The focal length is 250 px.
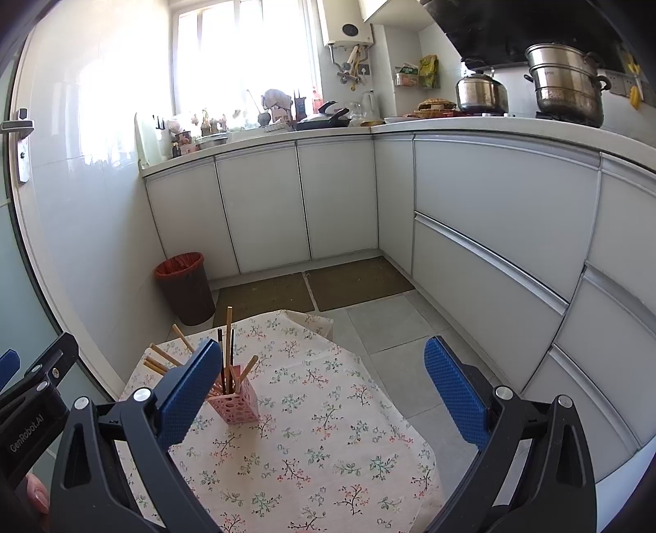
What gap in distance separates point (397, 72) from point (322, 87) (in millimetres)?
544

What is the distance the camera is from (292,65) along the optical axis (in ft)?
4.578

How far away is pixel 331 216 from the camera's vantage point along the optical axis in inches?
52.11

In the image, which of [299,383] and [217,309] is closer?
[299,383]

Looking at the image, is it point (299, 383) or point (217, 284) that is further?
point (217, 284)

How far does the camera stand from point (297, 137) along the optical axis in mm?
1092

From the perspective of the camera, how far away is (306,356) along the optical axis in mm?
574

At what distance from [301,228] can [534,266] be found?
43.01 inches

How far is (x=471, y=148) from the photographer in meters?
0.569

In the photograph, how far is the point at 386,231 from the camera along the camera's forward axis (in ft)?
4.328

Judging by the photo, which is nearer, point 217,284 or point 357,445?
point 357,445

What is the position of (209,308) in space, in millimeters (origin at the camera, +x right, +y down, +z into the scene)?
(-572, 187, 1165)

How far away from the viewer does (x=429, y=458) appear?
1.026ft

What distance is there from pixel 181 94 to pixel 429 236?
1908 mm

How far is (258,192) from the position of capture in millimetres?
1179

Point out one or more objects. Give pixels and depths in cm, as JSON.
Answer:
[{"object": "holder", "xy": [236, 406], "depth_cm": 38.4}]

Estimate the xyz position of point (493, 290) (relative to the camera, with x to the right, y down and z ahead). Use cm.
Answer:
(49.6, 5.8, 61.9)

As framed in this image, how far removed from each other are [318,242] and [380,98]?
3.727ft
